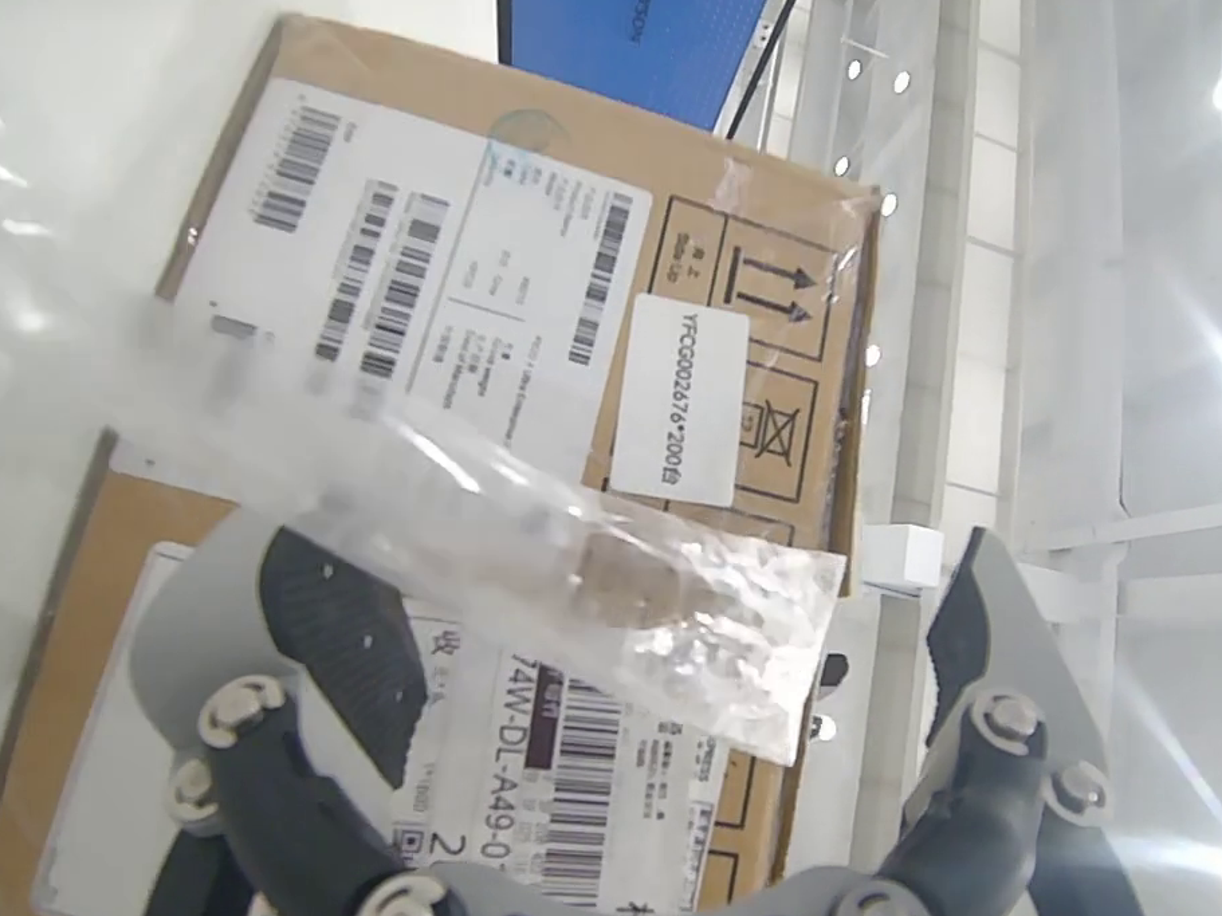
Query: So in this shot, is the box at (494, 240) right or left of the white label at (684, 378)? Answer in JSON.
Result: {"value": "left"}
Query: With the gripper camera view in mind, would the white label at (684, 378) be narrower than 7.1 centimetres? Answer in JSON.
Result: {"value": true}
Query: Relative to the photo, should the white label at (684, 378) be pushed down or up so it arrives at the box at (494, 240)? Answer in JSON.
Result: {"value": "up"}
